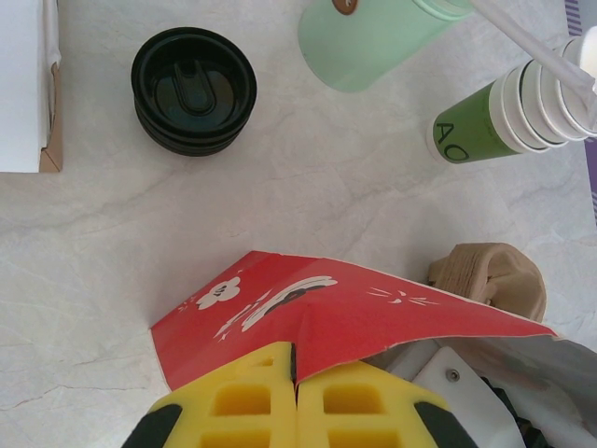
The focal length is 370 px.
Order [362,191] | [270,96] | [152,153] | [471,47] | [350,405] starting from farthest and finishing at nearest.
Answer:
[471,47] → [362,191] → [270,96] → [152,153] → [350,405]

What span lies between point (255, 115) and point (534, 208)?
42.2cm

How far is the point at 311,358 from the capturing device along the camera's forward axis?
0.253 ft

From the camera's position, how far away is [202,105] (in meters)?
0.29

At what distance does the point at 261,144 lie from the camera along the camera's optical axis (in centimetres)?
34.9

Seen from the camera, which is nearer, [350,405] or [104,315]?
[350,405]

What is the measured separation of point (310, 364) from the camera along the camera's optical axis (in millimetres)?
75

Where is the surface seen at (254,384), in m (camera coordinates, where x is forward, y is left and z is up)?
(0.070, 0.008, -0.030)

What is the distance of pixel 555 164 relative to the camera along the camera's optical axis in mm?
548

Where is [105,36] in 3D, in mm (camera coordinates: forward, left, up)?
(299, 155, 156)

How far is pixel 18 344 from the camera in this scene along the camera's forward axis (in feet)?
0.84

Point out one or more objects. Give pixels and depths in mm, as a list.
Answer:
- white box (23, 84): 218 mm
- pale green stirrer pot (373, 38): 309 mm

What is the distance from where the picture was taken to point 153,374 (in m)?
0.29

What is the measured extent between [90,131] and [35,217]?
0.255 ft

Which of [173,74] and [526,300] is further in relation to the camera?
[526,300]

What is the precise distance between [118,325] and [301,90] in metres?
0.28

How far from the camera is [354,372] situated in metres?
0.07
